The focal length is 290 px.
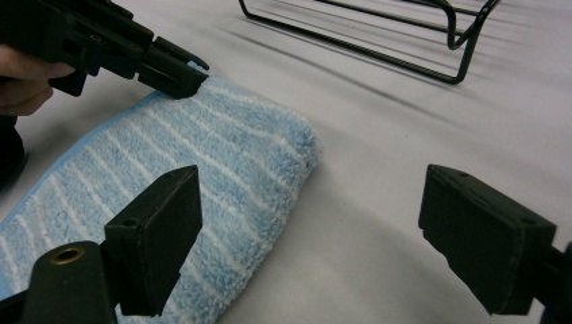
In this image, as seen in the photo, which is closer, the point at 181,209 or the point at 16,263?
the point at 181,209

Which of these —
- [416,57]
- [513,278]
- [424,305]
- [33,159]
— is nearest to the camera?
[513,278]

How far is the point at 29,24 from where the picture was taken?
0.143 meters

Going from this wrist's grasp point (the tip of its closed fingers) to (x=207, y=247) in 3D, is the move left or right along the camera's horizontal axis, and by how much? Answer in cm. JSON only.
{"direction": "left", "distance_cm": 4.1}

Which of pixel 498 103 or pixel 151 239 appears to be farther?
pixel 498 103

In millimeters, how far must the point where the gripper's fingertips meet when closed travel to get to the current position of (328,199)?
39

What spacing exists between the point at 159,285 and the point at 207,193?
0.082 metres

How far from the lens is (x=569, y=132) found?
138 millimetres

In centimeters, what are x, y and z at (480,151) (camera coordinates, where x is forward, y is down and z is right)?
(14.2, -0.5, 9.6)

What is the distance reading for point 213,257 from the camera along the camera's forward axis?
117 millimetres

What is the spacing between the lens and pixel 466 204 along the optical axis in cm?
7.3

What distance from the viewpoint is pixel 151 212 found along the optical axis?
0.067 metres

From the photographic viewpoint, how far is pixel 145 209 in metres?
0.068

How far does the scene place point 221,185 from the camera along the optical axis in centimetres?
15.0

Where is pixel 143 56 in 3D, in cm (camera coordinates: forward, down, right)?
(18.7, -6.8, -9.1)

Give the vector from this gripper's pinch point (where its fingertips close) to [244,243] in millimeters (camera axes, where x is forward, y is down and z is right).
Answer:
(16, 29, -27)

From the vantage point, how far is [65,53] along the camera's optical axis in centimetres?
15.2

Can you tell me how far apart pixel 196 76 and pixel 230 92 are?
0.097 ft

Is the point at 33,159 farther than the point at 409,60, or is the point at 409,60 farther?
the point at 33,159

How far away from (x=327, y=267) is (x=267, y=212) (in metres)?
0.036

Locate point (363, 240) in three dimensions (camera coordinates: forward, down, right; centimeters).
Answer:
(13.1, 3.5, 3.5)

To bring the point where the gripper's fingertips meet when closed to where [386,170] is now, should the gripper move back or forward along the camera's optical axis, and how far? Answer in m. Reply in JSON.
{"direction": "forward", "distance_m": 0.036}

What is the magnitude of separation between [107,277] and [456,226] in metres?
0.084

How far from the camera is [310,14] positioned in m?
0.252

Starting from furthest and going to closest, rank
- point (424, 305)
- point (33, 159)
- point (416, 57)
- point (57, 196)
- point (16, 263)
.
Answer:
point (33, 159), point (416, 57), point (57, 196), point (16, 263), point (424, 305)

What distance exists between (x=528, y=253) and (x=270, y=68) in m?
0.194

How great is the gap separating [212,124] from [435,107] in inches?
5.08
